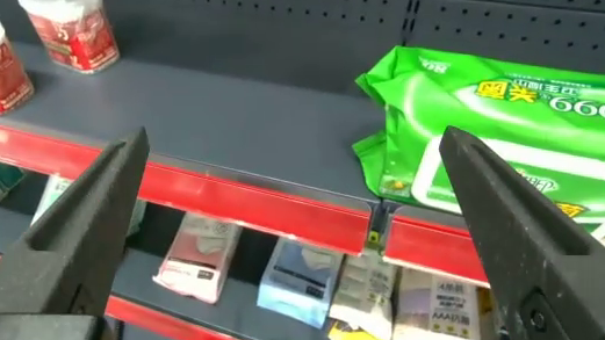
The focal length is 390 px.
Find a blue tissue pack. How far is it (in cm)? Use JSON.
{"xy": [300, 279], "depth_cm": 65.1}
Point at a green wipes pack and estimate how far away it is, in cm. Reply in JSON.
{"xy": [552, 117], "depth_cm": 21.1}
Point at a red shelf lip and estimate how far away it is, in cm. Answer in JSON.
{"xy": [325, 224], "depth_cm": 30.5}
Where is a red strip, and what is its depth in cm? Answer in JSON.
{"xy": [433, 246], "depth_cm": 28.2}
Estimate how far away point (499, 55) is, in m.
0.47
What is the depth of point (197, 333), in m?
0.65
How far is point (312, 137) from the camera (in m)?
0.35
